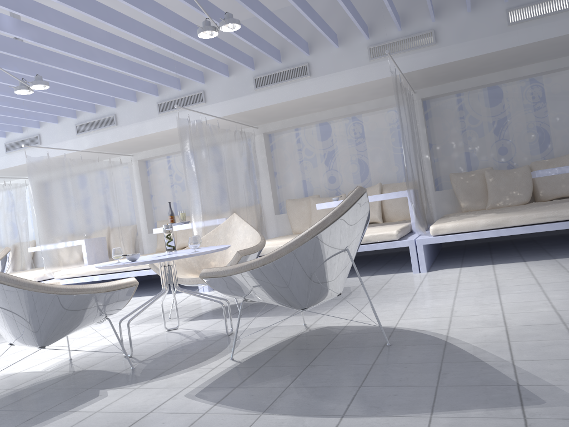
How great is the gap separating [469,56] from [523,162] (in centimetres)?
170

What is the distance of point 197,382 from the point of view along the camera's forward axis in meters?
2.16

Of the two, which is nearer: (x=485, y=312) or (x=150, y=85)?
(x=485, y=312)

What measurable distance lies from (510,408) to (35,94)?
6081 mm

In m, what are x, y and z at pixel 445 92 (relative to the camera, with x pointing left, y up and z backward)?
(-1.99, 1.50, -6.09)

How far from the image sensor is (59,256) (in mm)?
6233

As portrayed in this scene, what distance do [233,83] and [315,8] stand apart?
1.30 metres

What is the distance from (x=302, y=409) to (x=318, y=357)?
0.59 m

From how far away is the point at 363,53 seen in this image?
544cm

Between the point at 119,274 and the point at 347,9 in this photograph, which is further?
the point at 119,274

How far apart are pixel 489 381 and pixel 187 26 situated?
402 cm

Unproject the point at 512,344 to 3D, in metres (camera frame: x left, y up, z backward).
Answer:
(-0.95, -0.55, -2.06)

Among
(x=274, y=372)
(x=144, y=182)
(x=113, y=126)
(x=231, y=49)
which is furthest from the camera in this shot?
(x=144, y=182)

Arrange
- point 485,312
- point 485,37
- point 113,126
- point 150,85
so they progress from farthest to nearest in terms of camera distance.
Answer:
1. point 113,126
2. point 150,85
3. point 485,37
4. point 485,312

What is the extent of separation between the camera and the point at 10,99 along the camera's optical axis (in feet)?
19.6

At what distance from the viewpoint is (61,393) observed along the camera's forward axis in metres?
2.29

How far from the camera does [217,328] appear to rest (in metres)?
3.25

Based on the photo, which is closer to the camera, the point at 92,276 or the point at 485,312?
the point at 485,312

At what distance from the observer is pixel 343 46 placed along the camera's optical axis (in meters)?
5.52

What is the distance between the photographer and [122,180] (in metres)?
7.56

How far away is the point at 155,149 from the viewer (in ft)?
25.2

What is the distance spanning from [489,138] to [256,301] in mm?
4654

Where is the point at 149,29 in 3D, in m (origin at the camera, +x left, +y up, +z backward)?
(1.26, 1.72, -4.61)
